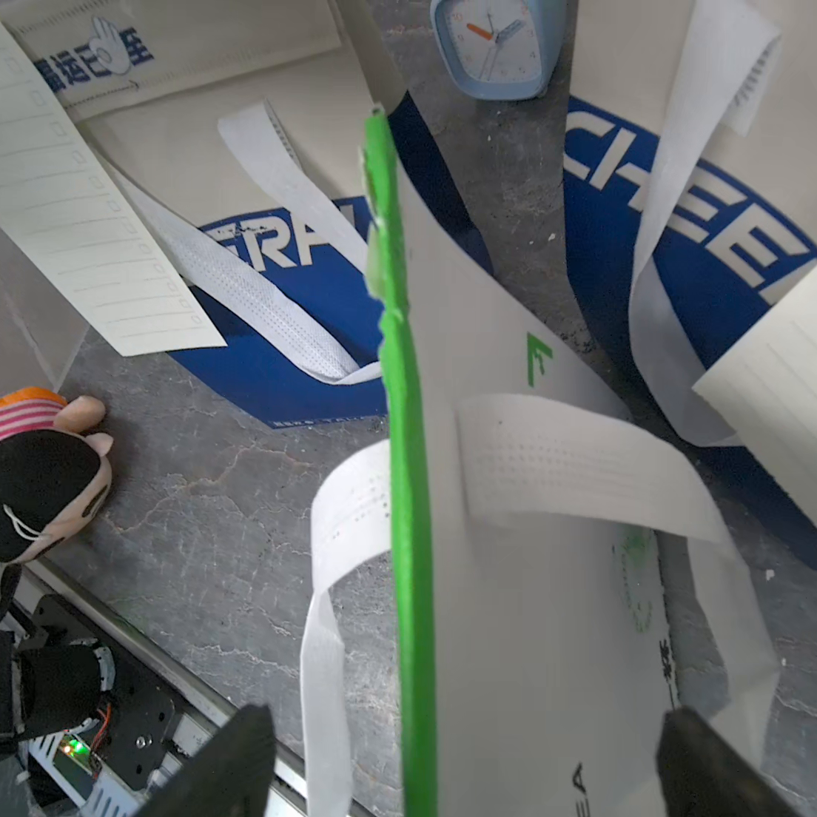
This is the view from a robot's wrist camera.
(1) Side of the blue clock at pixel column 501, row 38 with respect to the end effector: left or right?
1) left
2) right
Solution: 2
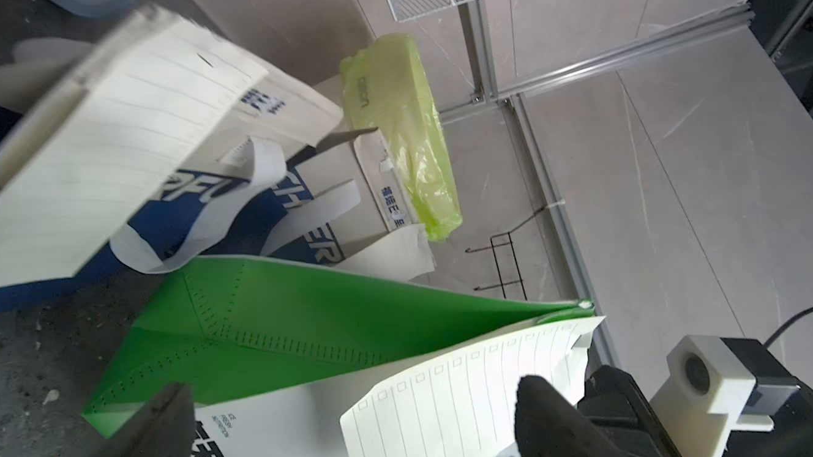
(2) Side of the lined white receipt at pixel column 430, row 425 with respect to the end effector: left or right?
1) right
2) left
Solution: 1
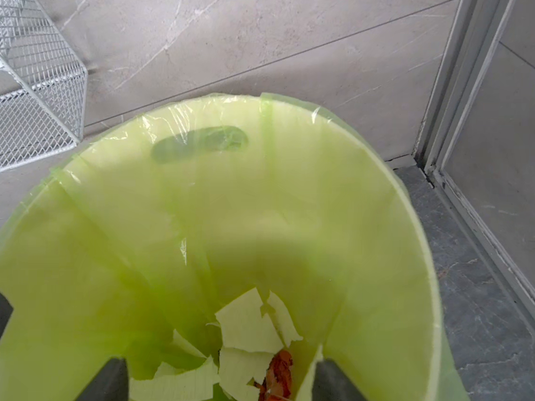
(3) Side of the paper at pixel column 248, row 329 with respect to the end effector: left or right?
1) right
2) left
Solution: 1
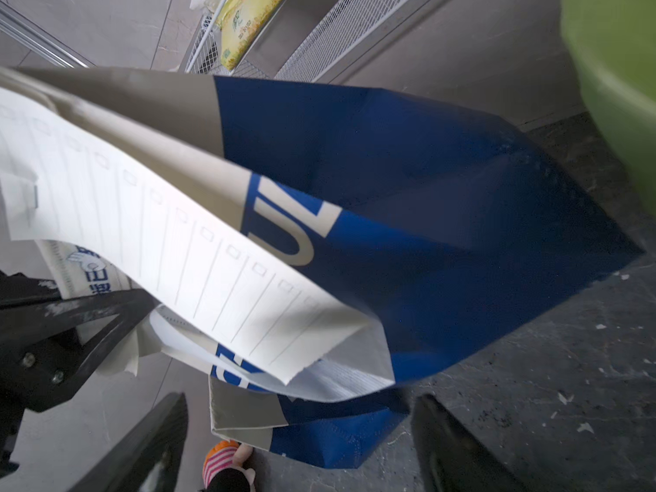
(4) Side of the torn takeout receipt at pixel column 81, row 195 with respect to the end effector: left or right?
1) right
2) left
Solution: 2
